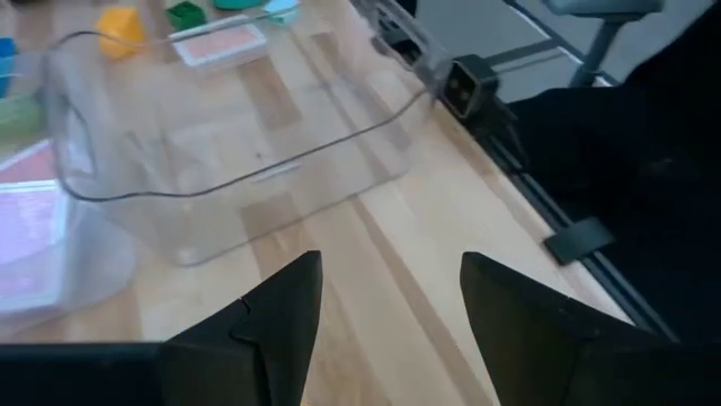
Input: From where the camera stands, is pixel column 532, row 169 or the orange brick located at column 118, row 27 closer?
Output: pixel column 532, row 169
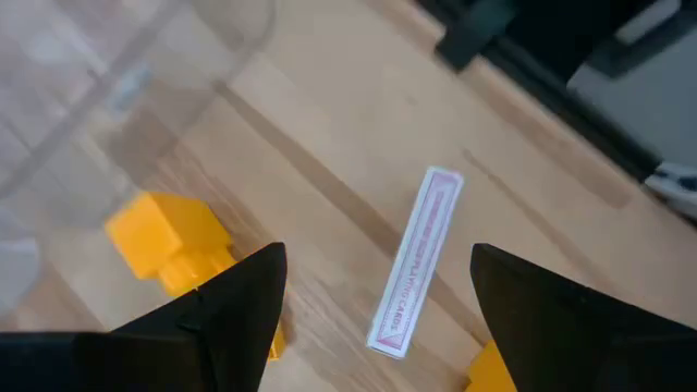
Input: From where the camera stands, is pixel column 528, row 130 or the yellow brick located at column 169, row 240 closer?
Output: yellow brick located at column 169, row 240
